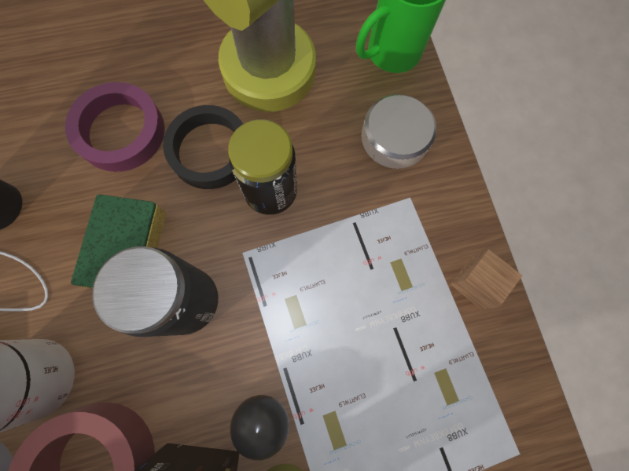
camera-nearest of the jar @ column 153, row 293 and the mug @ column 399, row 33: the jar
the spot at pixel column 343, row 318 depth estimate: 42.4 cm
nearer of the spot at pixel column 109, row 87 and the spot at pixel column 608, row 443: the spot at pixel column 109, row 87
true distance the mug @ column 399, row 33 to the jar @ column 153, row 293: 38.2 cm
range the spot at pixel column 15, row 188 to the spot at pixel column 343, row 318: 41.1 cm
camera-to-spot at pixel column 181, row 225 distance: 44.4 cm
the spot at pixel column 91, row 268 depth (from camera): 39.2 cm
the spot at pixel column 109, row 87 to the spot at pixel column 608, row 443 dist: 136.7 cm
